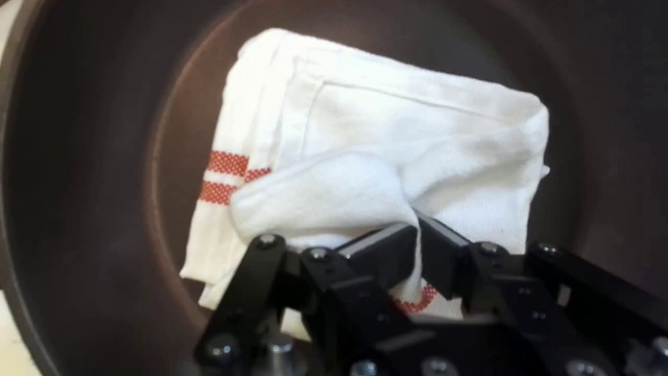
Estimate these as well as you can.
depth of the spot at pixel x=183, y=21
[m]
=> 0.188
depth of the spot at pixel x=611, y=112
[m]
=> 0.192
depth of the spot at pixel x=311, y=226
[m]
=> 0.151
depth of the spot at pixel x=442, y=248
[m]
=> 0.134
depth of the spot at pixel x=108, y=137
[m]
=> 0.187
depth of the spot at pixel x=605, y=266
[m]
=> 0.200
How far is the spot at pixel x=251, y=142 from where the picture was taken in m?
=> 0.176
